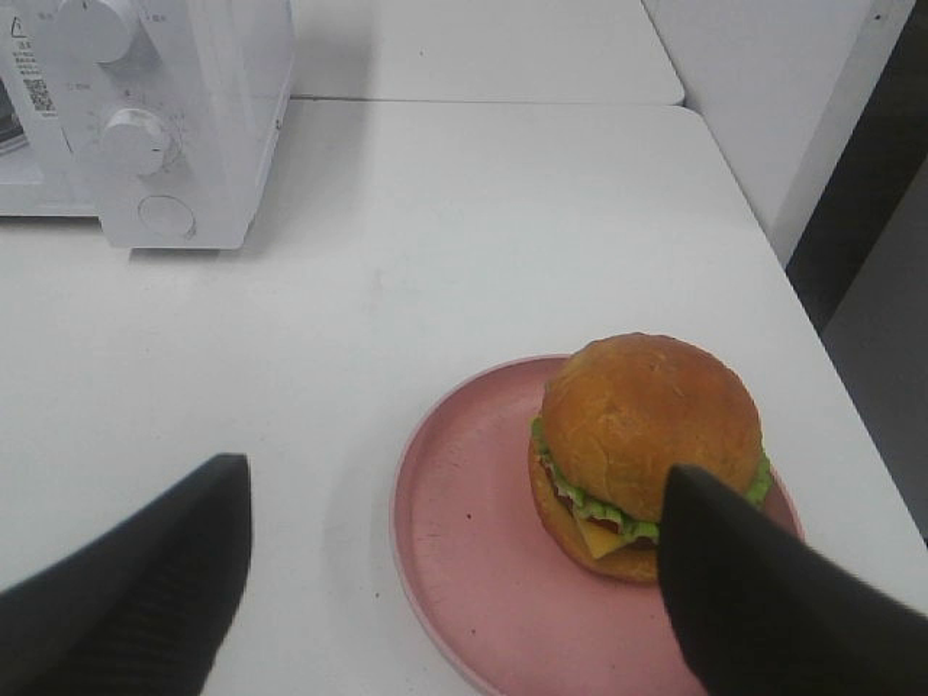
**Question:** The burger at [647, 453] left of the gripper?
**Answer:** Nope.

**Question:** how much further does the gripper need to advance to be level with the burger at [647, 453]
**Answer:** Around 0.169 m to go.

